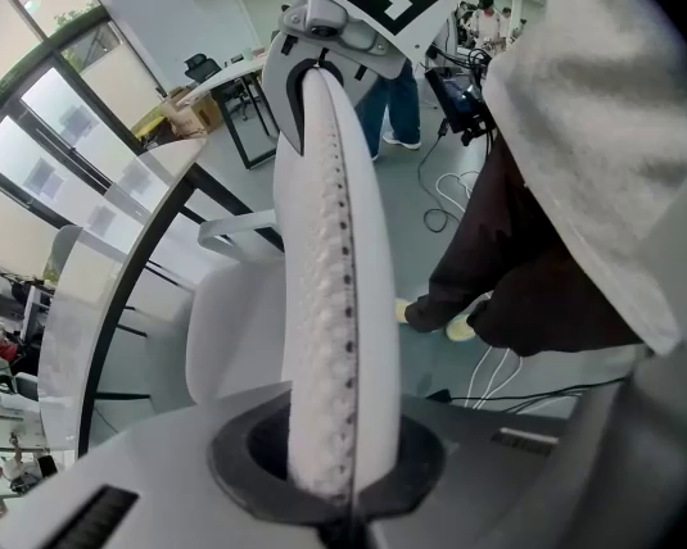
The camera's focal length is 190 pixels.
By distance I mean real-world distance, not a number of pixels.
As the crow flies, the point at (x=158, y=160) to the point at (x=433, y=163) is 1.502 m.
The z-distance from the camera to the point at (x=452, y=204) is 1.070 m.
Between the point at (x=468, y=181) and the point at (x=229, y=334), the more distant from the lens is the point at (x=468, y=181).
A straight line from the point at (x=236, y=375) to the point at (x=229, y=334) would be 0.124 m long.
